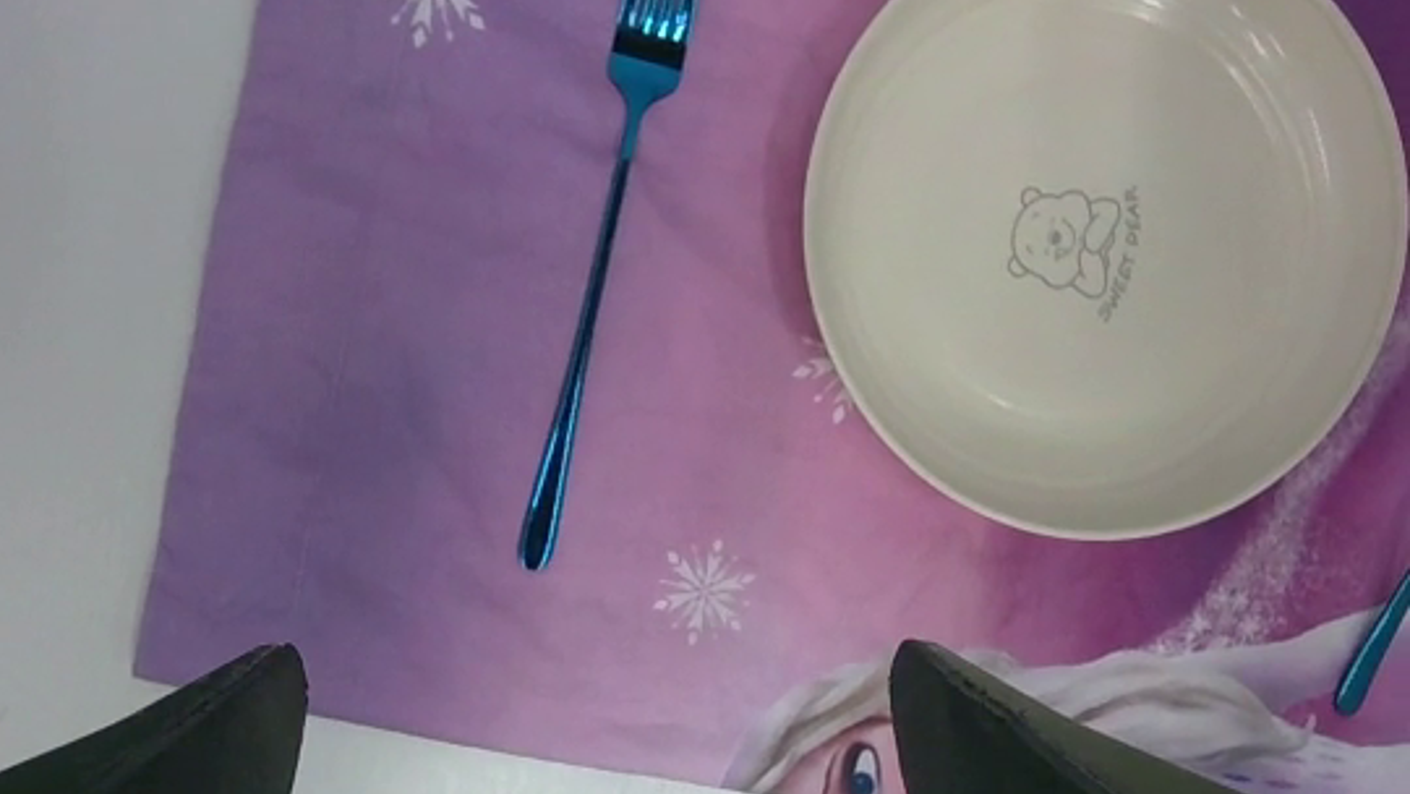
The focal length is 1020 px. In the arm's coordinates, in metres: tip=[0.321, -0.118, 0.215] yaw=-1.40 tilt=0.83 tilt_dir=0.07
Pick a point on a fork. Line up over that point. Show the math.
Fork: at (659, 9)
Going straight down, the gripper lands at: (540, 568)
Gap right in the picture ~ 0.039 m
Gap up in the picture ~ 0.180 m
Picture right, in the arm's axes = (cos(yaw), sin(yaw)) = (cos(-1.40), sin(-1.40)) = (0.170, -0.985)
Picture up, in the arm's axes = (-sin(yaw), cos(yaw)) = (0.985, 0.170)
Move = gap right * picture right + gap up * picture up = 0.039 * (0.170, -0.985) + 0.180 * (0.985, 0.170) = (0.184, -0.008) m
New position = tip + move = (0.321, -0.118) + (0.184, -0.008) = (0.505, -0.126) m
Distance to move = sqrt(0.184**2 + (-0.008)**2) = 0.184 m
Already lined up (within 0.02 m)? 0.184 >= 0.02, so no
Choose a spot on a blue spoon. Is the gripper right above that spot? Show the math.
Blue spoon: at (1353, 682)
Going straight down, the gripper lands at: (540, 568)
Gap right in the picture ~ 0.297 m
Gap up in the picture ~ -0.047 m
Picture right, in the arm's axes = (cos(yaw), sin(yaw)) = (cos(-1.40), sin(-1.40)) = (0.170, -0.985)
Picture up, in the arm's axes = (-sin(yaw), cos(yaw)) = (0.985, 0.170)
Move = gap right * picture right + gap up * picture up = 0.297 * (0.170, -0.985) + (-0.047) * (0.985, 0.170) = (0.004, -0.301) m
New position = tip + move = (0.321, -0.118) + (0.004, -0.301) = (0.325, -0.419) m
Distance to move = sqrt(0.004**2 + (-0.301)**2) = 0.301 m
Lined up (within 0.02 m)? 0.301 >= 0.02, so no
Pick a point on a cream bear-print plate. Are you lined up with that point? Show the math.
Cream bear-print plate: at (1105, 184)
Going straight down, the gripper lands at: (540, 568)
Gap right in the picture ~ 0.191 m
Gap up in the picture ~ 0.127 m
Picture right, in the arm's axes = (cos(yaw), sin(yaw)) = (cos(-1.40), sin(-1.40)) = (0.170, -0.985)
Picture up, in the arm's axes = (-sin(yaw), cos(yaw)) = (0.985, 0.170)
Move = gap right * picture right + gap up * picture up = 0.191 * (0.170, -0.985) + 0.127 * (0.985, 0.170) = (0.158, -0.167) m
New position = tip + move = (0.321, -0.118) + (0.158, -0.167) = (0.479, -0.285) m
Distance to move = sqrt(0.158**2 + (-0.167)**2) = 0.230 m
Lined up (within 0.02 m)? 0.230 >= 0.02, so no
